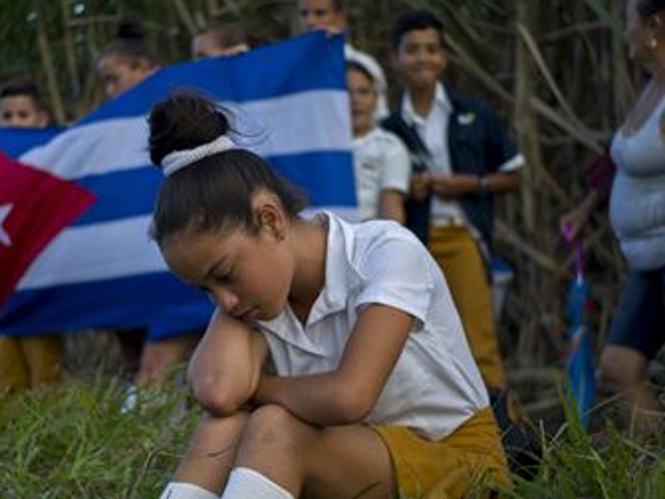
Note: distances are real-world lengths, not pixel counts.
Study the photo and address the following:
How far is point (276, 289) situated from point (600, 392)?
1770 millimetres

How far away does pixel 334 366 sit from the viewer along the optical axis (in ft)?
9.23

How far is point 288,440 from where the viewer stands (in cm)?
258

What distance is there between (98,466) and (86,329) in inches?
80.5

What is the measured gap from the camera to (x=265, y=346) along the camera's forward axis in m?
2.80

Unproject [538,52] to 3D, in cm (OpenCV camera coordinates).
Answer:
(71, -67, 545)

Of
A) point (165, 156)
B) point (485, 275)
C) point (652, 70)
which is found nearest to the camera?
point (165, 156)

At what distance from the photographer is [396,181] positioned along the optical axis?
4.94m

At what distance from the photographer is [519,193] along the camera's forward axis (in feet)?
18.3

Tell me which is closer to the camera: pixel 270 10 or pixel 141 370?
pixel 141 370

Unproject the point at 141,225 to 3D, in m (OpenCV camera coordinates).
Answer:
(-0.68, -0.08, 5.57)

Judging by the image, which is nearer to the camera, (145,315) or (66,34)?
(145,315)

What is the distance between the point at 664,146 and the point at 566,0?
1.84 m

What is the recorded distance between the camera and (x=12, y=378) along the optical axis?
5.91 metres

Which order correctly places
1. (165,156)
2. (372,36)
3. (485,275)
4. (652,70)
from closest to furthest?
(165,156) < (652,70) < (485,275) < (372,36)

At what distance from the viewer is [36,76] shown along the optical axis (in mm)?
7061

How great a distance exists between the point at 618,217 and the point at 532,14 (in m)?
1.61

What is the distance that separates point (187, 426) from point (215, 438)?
3.99 ft

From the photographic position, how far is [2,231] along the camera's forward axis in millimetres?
5832

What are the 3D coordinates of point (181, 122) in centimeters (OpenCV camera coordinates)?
(-26, -22, 273)

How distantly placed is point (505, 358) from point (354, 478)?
9.89 feet

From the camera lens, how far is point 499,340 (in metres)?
5.71
